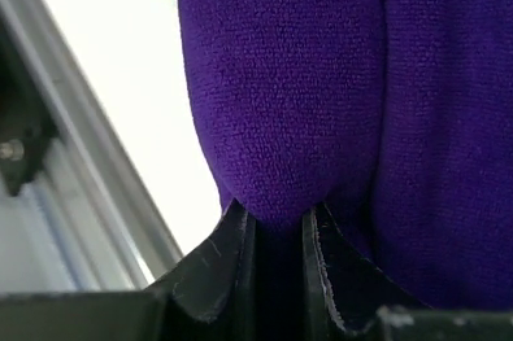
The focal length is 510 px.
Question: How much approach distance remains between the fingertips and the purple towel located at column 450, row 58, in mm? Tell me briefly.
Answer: I'd say 23 millimeters.

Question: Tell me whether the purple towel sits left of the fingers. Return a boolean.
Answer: false

